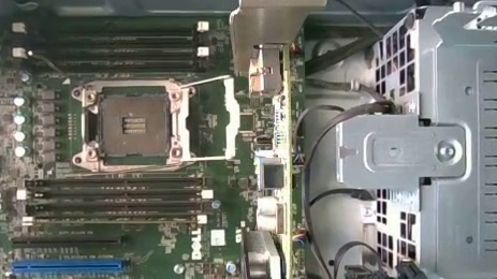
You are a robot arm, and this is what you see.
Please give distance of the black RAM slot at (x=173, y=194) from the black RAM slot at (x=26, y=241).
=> 127 millimeters
